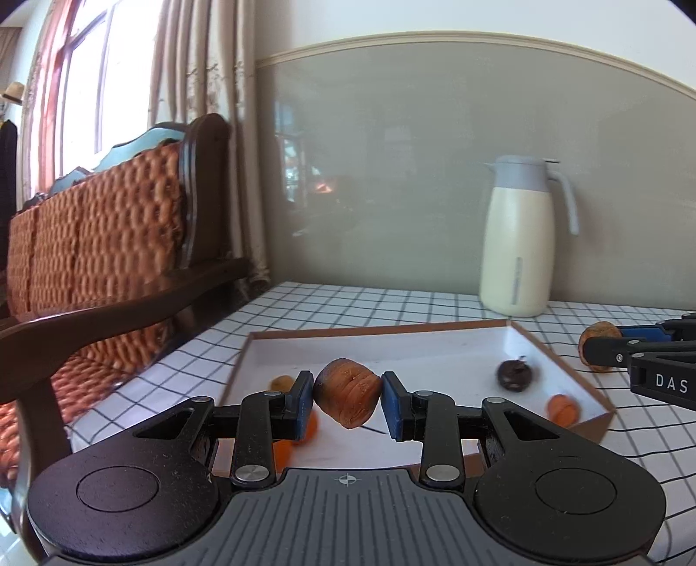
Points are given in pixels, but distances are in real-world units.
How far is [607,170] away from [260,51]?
0.859 meters

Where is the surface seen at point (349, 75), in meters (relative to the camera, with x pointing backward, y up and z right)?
(-0.587, 0.492, 0.003)

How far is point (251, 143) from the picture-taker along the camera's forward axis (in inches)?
25.91

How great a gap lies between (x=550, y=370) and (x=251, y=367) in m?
0.331

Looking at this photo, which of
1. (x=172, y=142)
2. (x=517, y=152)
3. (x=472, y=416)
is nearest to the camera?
(x=472, y=416)

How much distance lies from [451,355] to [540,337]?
0.552ft

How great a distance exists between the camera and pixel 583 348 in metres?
0.173

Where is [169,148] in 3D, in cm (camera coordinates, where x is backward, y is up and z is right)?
(-58.2, 33.5, -39.3)

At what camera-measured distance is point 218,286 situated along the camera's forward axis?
0.652 metres

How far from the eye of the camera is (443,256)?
25.86 inches

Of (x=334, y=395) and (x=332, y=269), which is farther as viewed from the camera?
(x=332, y=269)

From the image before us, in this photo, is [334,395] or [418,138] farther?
[418,138]

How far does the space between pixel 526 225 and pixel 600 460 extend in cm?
49.5

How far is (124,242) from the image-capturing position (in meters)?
0.622

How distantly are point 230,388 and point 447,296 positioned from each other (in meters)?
0.468

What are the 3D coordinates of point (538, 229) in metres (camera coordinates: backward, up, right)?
(-0.460, 0.118, 0.312)

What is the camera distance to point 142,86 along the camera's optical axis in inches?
33.32

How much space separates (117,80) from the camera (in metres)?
0.875

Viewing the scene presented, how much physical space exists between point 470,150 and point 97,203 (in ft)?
3.094

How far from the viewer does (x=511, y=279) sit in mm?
490

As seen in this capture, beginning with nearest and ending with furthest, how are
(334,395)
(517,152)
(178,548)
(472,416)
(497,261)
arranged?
(178,548) < (472,416) < (334,395) < (497,261) < (517,152)

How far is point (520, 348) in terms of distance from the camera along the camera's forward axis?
0.363 metres

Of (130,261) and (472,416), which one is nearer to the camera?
(472,416)
